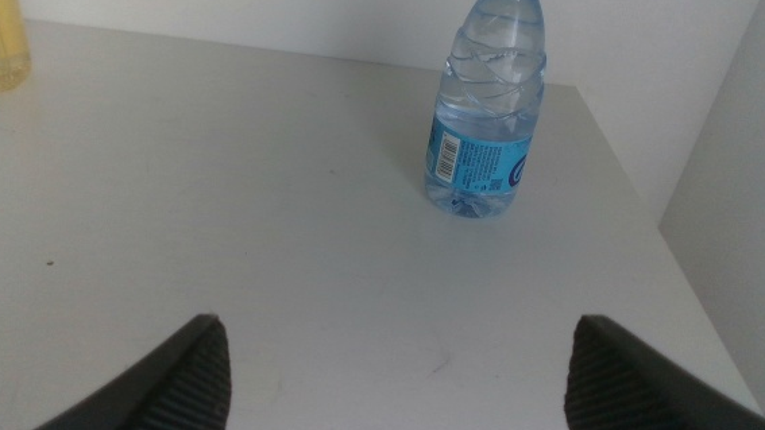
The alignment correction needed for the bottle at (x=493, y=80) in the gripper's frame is 6.5 cm to the right and 0.8 cm up.
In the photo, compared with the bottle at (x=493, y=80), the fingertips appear lower.
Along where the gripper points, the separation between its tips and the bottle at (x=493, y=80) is 26.2 cm.
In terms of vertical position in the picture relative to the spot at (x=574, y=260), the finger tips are further down.
